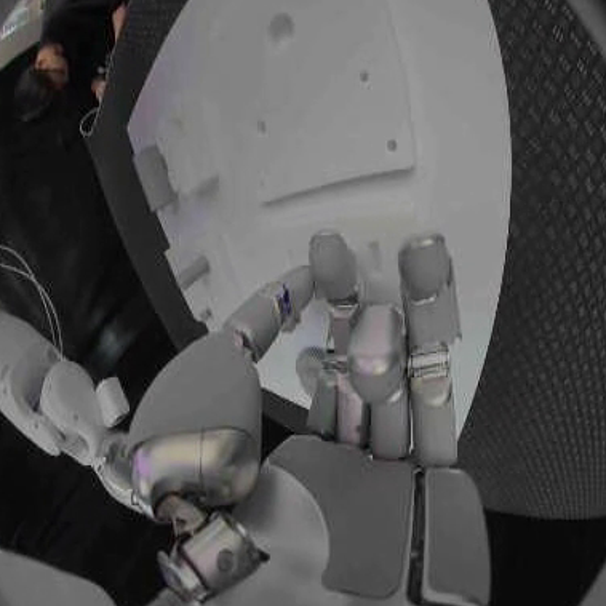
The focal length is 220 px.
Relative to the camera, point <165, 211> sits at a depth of 26 cm.
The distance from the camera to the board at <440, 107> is 8 cm.
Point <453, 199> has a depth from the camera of 9 cm.
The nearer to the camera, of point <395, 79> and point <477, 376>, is point <395, 79>.
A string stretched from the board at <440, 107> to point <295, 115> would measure 8 cm.
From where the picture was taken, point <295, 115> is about 11 cm away.
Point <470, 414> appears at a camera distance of 15 cm.
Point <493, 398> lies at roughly 13 cm from the camera.
